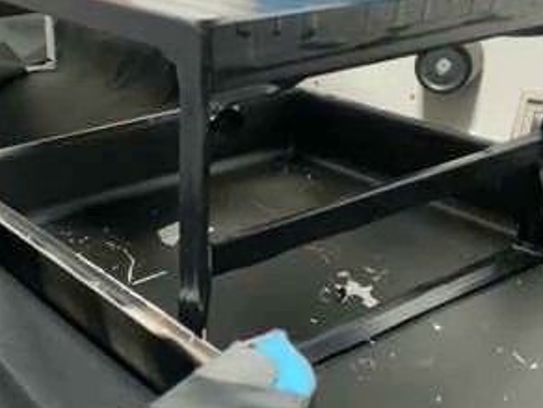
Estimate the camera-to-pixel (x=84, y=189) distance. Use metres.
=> 0.519
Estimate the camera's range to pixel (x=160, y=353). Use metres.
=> 0.313
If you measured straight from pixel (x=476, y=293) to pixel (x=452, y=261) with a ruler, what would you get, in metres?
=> 0.040
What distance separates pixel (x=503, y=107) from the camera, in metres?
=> 0.624
